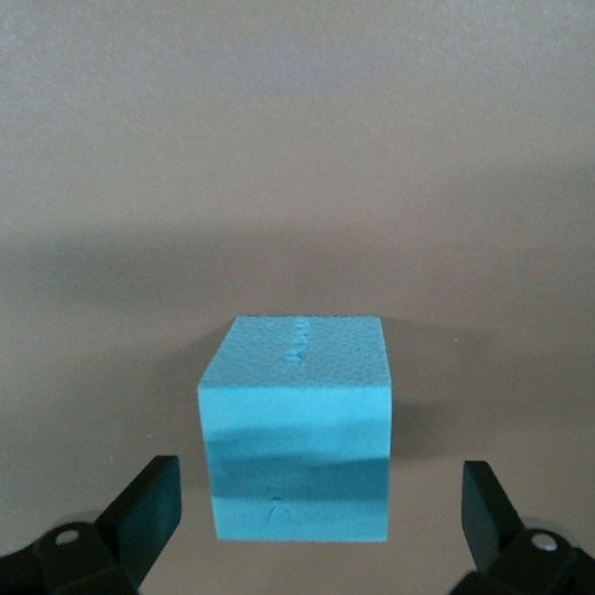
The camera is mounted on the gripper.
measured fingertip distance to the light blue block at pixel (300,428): 3.4 centimetres.
